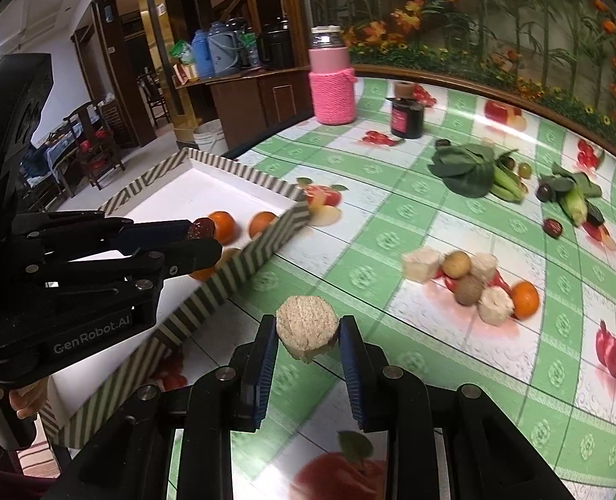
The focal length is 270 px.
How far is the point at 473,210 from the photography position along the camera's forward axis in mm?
255

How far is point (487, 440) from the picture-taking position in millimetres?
42

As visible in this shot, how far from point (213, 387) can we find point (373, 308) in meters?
0.149

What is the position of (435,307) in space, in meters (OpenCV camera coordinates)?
(0.099, 0.044, 0.186)

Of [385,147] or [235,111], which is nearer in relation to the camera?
[385,147]

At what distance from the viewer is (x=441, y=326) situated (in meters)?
0.175

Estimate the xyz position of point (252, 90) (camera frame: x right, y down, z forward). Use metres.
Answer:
(-0.302, -0.884, 1.253)

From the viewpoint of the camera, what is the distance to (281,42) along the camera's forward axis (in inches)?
42.38

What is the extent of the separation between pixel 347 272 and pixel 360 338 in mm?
126

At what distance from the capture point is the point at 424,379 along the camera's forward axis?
0.494 feet

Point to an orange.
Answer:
(525, 300)

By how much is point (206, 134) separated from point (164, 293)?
1819mm

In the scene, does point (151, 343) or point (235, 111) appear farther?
point (235, 111)

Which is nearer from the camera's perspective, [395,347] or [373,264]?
[395,347]

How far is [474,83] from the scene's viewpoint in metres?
0.825

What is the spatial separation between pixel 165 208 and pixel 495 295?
364mm

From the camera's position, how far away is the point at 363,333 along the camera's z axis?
0.596 ft

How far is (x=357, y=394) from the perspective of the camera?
7.3 cm
